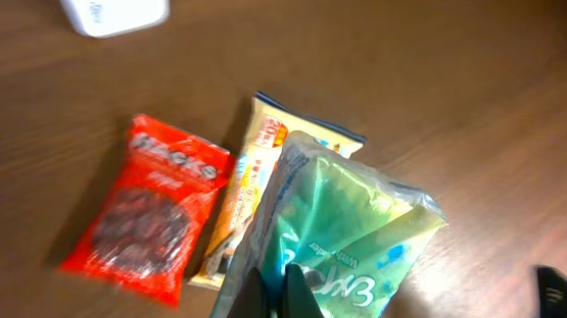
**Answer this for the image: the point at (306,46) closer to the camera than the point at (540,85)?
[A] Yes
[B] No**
[A]

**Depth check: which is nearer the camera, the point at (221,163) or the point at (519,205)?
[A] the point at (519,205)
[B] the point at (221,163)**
[B]

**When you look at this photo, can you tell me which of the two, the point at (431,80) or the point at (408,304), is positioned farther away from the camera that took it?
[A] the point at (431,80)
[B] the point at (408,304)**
[A]

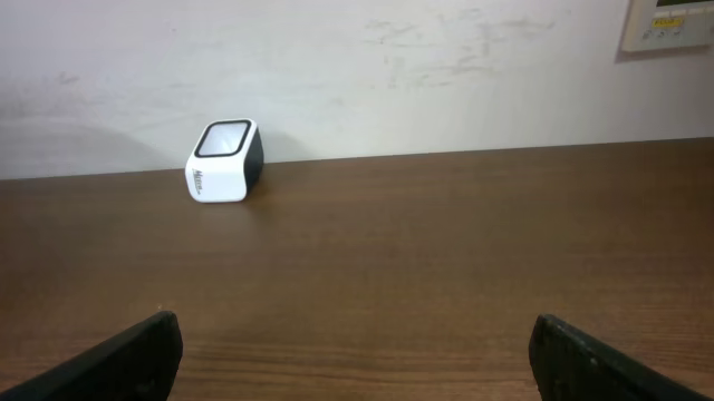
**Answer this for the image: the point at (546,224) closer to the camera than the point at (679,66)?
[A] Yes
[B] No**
[A]

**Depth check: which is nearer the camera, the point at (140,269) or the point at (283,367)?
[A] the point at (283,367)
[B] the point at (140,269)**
[A]

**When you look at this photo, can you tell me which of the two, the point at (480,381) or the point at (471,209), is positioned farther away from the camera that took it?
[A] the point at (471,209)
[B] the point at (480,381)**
[A]

